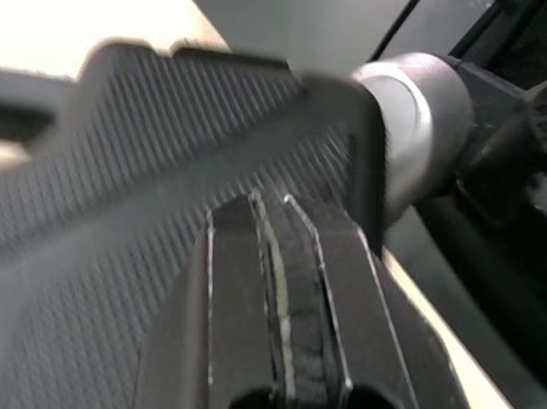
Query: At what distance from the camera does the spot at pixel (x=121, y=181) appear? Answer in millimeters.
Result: 123 mm
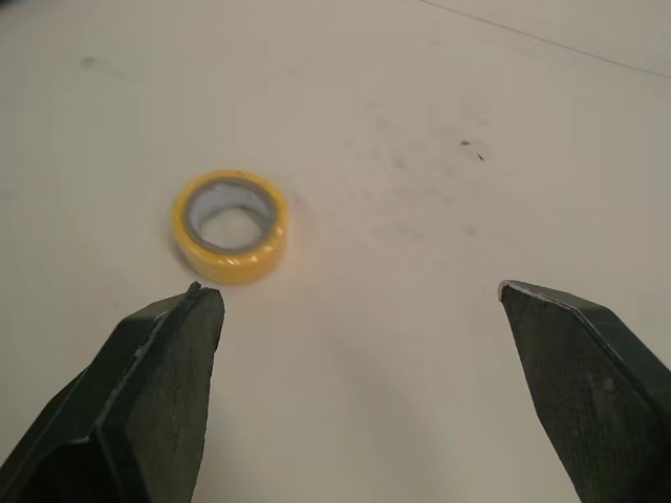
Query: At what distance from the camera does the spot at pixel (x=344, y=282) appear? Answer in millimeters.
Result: 173 mm
